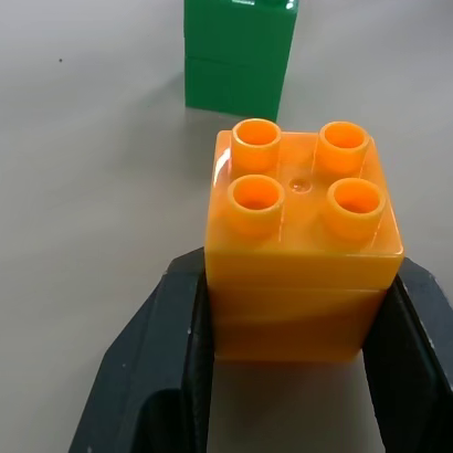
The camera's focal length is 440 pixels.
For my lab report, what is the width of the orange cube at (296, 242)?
3.2 cm
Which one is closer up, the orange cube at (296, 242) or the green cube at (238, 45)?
the orange cube
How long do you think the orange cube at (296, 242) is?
4.6 cm
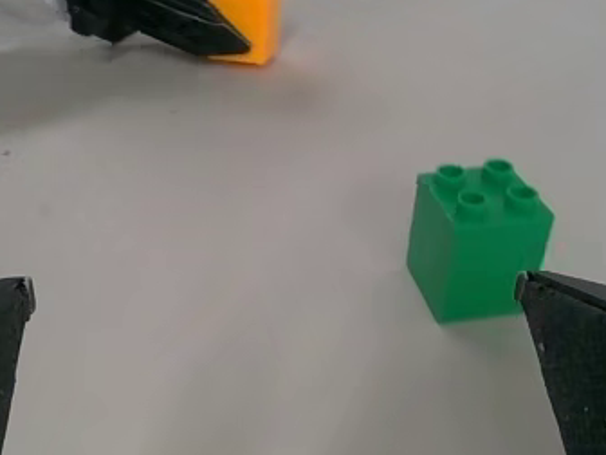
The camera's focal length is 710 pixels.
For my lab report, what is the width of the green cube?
4.7 cm
